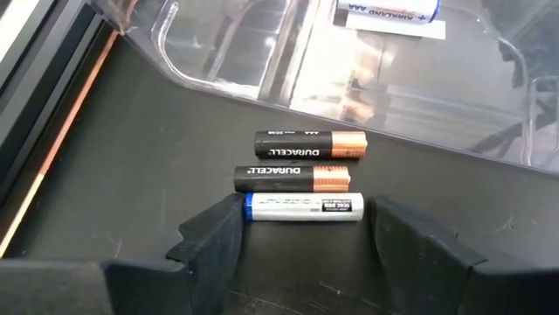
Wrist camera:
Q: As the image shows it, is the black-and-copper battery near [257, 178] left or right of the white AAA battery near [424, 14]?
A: left
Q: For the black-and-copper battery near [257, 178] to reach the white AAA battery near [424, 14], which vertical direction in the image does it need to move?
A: up
